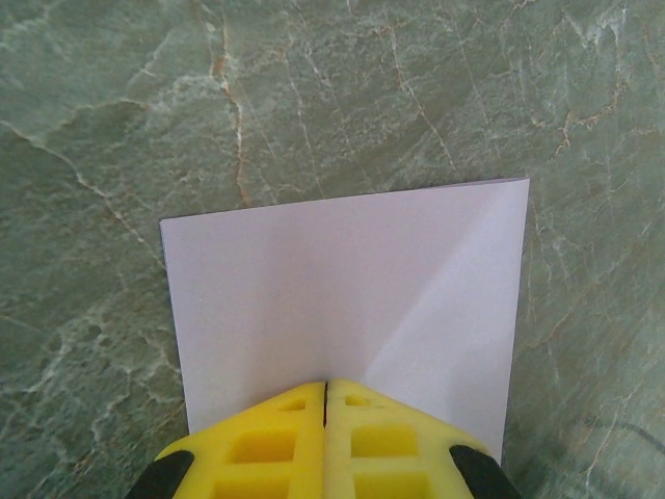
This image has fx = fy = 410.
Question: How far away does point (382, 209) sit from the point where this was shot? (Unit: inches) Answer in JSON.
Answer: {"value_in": 3.6}

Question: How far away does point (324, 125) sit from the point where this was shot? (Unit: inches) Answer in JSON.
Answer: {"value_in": 3.1}

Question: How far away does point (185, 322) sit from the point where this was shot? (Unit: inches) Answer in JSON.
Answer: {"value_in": 2.8}

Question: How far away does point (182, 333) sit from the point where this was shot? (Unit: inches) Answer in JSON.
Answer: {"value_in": 2.8}

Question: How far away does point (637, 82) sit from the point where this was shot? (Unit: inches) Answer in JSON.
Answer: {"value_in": 5.7}

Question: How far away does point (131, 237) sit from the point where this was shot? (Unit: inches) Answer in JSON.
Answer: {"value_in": 2.5}

